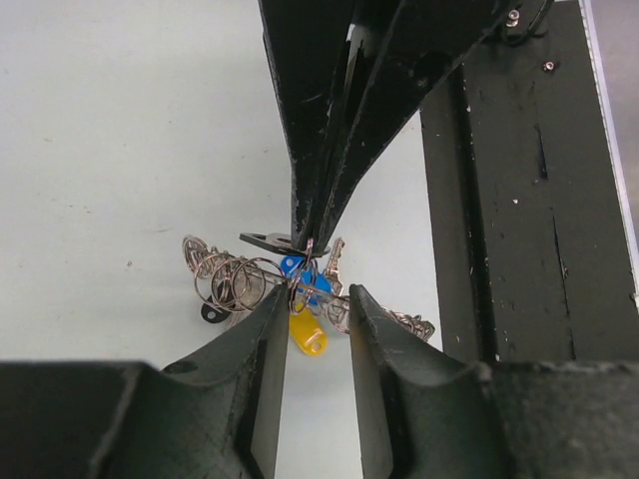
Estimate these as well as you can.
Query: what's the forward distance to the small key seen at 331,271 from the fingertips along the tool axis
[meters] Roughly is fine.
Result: 0.10 meters
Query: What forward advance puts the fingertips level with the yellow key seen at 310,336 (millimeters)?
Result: 52 millimeters
